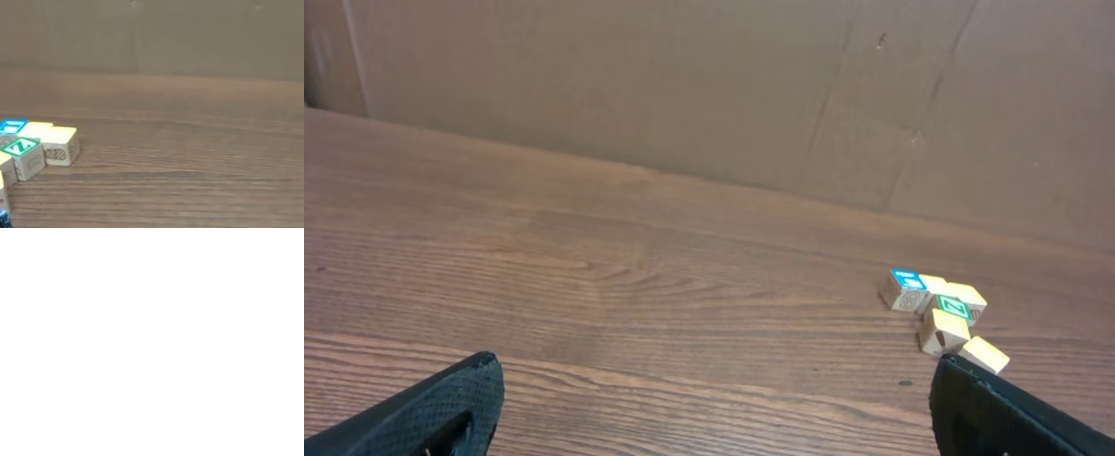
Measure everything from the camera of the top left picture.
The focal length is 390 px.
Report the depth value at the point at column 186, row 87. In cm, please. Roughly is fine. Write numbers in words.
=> fifty-nine centimetres
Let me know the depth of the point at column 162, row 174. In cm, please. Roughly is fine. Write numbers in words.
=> forty-one centimetres
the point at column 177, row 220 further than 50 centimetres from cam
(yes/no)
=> no
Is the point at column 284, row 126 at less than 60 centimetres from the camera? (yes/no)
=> yes
